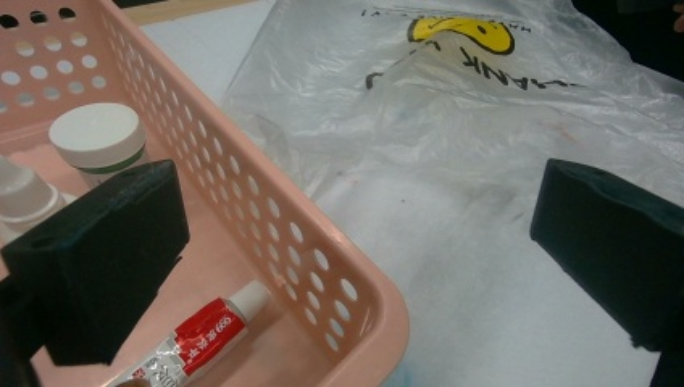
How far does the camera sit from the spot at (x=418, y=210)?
Looks like 23.8 cm.
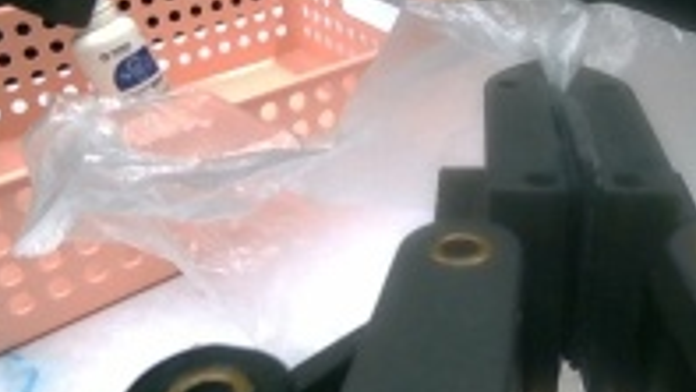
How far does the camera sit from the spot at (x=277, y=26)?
Looks like 58.1 cm.
